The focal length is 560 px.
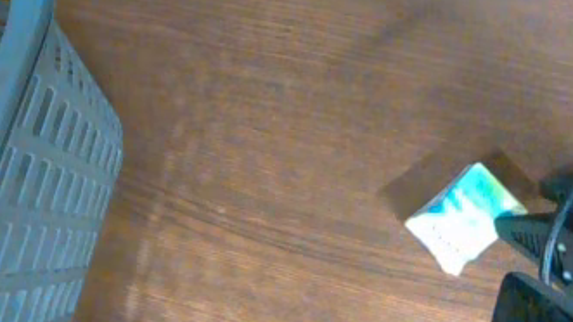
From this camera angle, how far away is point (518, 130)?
1.599 feet

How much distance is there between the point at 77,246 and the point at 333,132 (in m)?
0.23

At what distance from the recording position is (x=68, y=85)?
303 millimetres

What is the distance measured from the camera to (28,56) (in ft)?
0.70

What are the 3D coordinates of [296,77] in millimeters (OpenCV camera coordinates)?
(8, -75, 502)

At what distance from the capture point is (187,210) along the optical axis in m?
0.48

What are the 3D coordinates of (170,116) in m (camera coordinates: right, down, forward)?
(-0.105, -0.040, 0.499)

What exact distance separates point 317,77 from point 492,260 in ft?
0.67

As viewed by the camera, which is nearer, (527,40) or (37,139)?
(37,139)

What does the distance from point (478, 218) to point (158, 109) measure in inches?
11.00

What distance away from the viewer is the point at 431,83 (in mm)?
497

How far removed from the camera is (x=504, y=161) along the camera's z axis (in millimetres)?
483

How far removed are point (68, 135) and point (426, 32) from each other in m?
0.33

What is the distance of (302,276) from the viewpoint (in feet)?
1.54

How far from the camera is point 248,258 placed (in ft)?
1.55

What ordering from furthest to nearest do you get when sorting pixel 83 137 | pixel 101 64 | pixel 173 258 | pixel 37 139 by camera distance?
pixel 101 64 > pixel 173 258 > pixel 83 137 > pixel 37 139

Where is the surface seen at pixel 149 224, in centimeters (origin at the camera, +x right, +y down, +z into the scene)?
(-11.9, 5.4, 48.1)

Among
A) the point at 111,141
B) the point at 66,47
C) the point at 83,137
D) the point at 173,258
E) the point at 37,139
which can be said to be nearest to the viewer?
the point at 37,139

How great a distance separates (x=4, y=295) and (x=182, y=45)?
0.29m

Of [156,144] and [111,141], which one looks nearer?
[111,141]

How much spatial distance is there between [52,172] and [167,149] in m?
0.19

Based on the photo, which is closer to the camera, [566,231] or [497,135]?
[566,231]

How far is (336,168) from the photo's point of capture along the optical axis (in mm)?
486
